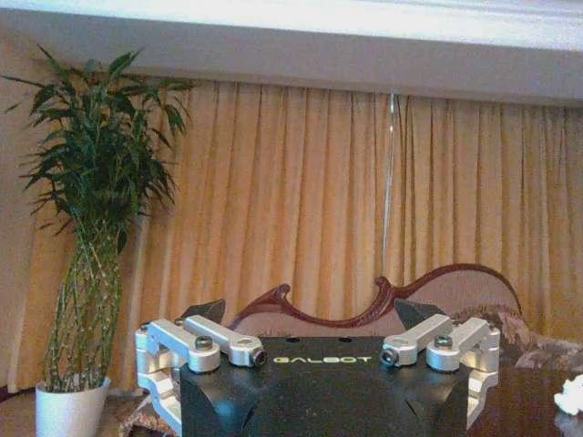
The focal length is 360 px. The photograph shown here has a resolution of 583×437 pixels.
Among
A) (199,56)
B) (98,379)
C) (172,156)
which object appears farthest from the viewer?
(172,156)

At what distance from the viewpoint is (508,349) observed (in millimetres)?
1674

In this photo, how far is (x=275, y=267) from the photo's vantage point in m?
2.538

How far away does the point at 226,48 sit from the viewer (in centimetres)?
214.1

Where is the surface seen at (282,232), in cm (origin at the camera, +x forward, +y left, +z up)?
(256.3, 7.2, -6.3)

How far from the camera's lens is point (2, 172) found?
2206 millimetres

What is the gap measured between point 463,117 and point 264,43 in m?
1.639

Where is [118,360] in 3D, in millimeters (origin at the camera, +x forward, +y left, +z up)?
(2429, 1188, -938)

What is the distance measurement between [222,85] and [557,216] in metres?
2.695

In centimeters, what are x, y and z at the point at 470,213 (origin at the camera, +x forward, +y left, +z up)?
(265.0, -132.0, 7.7)

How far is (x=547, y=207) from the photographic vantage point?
265.0 centimetres

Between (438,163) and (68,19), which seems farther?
(438,163)

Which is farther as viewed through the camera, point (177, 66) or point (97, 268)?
point (177, 66)

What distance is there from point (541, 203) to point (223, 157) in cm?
238.8

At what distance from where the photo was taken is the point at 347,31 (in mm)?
1903

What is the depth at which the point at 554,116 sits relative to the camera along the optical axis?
2.758m

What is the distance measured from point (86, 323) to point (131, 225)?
751 mm

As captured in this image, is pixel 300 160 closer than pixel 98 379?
No

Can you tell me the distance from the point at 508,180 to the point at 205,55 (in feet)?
7.691

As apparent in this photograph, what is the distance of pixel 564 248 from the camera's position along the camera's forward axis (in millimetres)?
2635

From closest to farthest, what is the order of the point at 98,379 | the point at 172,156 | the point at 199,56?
the point at 98,379 → the point at 199,56 → the point at 172,156

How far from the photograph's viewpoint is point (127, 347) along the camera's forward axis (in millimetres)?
2426

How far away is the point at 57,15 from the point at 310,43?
1.378 m
